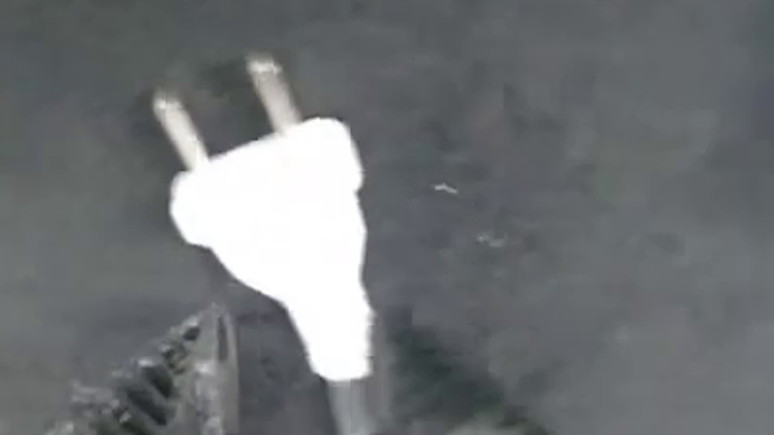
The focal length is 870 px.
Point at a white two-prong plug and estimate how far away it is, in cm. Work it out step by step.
Pixel: (274, 208)
Opposite edges: (184, 236), (361, 209)
Apparent size = sqrt((361 - 184)^2 + (236 - 209)^2) = 179 px
True size: about 2.6 cm
Depth = focal length * true size / apparent size = 870 * 2.6 / 179 = 12.6 cm
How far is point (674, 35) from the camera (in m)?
0.12
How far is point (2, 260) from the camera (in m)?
0.13
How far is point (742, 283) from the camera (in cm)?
14.3
